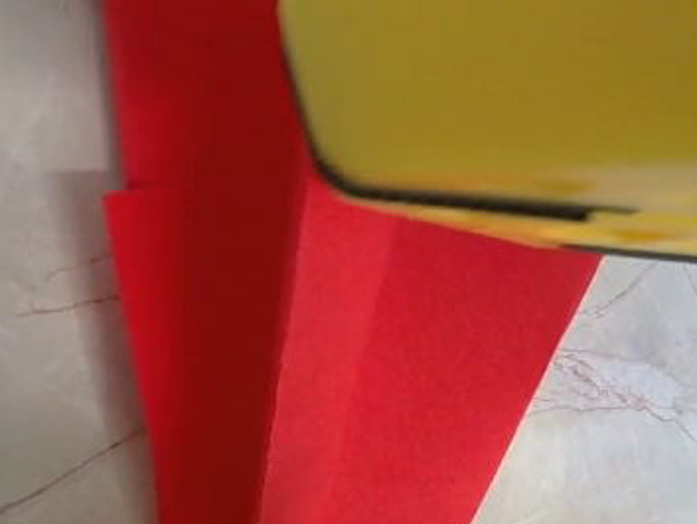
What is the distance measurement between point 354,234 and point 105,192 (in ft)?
0.109

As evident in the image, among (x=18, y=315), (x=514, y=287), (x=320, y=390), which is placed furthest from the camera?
(x=514, y=287)

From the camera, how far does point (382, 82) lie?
4.9 cm

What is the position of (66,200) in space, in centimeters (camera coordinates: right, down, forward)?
(-3.0, -0.7, 8.0)

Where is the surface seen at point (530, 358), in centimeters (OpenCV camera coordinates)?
(2.8, 1.5, 12.4)

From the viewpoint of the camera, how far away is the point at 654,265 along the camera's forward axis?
0.569ft

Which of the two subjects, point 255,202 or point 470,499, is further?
point 470,499

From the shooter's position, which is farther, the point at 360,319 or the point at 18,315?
the point at 360,319

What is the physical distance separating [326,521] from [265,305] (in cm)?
3.0

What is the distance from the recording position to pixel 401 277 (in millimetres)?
109

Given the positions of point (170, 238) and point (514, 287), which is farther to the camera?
point (514, 287)

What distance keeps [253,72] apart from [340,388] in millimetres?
41

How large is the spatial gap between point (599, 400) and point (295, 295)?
84 millimetres

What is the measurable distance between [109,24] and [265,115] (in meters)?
0.020

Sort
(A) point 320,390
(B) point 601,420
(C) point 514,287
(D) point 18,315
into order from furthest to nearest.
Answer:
(B) point 601,420, (C) point 514,287, (A) point 320,390, (D) point 18,315

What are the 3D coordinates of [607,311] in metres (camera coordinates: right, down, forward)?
(0.051, 0.010, 0.158)

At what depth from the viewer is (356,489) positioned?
0.338 feet

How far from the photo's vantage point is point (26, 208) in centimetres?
7.7

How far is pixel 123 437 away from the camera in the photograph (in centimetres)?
8.2

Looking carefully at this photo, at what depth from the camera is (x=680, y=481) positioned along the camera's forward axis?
0.579 feet

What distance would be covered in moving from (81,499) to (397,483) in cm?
4.6

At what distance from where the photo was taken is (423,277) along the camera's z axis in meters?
0.111

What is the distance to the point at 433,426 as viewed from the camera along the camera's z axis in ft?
0.368
